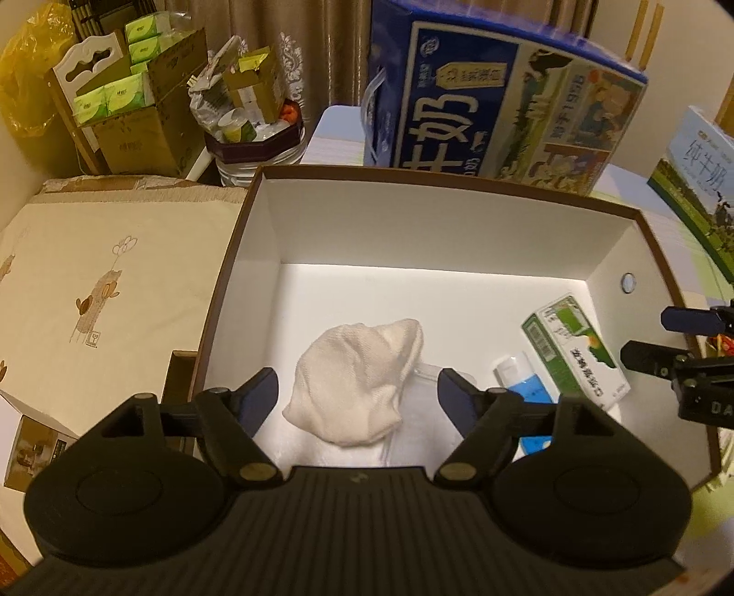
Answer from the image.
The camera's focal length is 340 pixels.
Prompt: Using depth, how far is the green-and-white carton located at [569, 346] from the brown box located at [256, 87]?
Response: ~89.9 cm

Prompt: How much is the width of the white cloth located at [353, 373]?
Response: ~7.5 cm

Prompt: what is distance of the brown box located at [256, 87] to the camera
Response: ~76.1 cm

